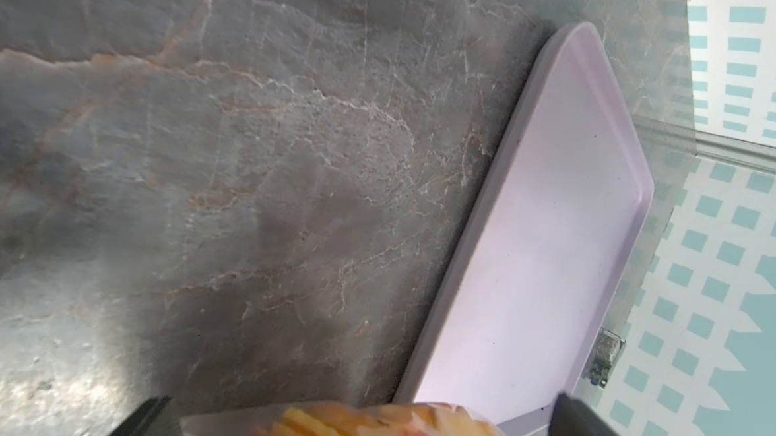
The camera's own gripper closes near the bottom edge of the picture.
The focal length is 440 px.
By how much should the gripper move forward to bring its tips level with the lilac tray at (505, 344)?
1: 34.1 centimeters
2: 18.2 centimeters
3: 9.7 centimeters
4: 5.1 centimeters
2: 18.2 centimeters
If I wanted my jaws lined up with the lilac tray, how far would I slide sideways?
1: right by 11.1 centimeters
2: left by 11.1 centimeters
1: right by 11.1 centimeters
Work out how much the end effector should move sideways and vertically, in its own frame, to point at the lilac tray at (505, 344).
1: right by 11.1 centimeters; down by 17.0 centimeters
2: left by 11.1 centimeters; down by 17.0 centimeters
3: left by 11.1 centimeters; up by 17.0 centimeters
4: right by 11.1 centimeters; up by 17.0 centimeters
1: right by 11.1 centimeters; down by 17.0 centimeters
